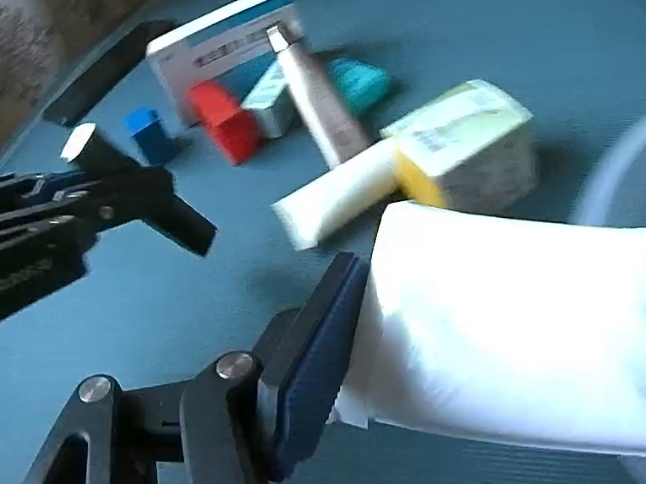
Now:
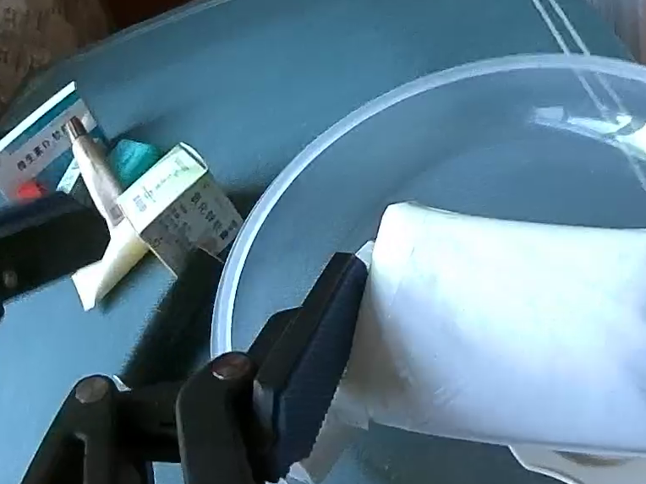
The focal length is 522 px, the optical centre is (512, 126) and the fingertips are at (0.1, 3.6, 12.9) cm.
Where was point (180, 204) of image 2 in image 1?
[490, 150]
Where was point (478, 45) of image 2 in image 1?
out of view
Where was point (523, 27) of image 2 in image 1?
out of view
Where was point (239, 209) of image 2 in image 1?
[539, 167]
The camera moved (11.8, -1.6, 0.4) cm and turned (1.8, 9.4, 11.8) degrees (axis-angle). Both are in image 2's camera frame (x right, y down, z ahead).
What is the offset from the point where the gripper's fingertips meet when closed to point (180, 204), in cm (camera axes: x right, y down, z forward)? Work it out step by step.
Same point in image 1: (490, 150)
Lens distortion: too large to triangulate
Estimated depth ≈ 21.4 cm
Right of the camera ≈ -16.1 cm
Down from the camera ≈ 3.8 cm
From the fingertips = (right, down, depth) − fingertips = (-16.1, 3.8, 21.4) − (0.1, 3.6, 12.9) = (-16.2, 0.2, 8.5) cm
Between the fingers? no
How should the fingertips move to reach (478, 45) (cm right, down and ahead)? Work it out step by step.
Same point in image 1: out of view, so can't triangulate
Estimated depth ≈ 35.9 cm
Right of the camera = (x − centre x) × depth ÷ focal length = (478 − 512) × 35.9 ÷ 522 = -2.3 cm
Down from the camera = (y − centre y) × depth ÷ focal length = (45 − 126) × 35.9 ÷ 522 = -5.6 cm
From the fingertips = (right, down, depth) − fingertips = (-2.3, -5.6, 35.9) − (0.1, 3.6, 12.9) = (-2.4, -9.2, 23.0) cm
Between the fingers? no
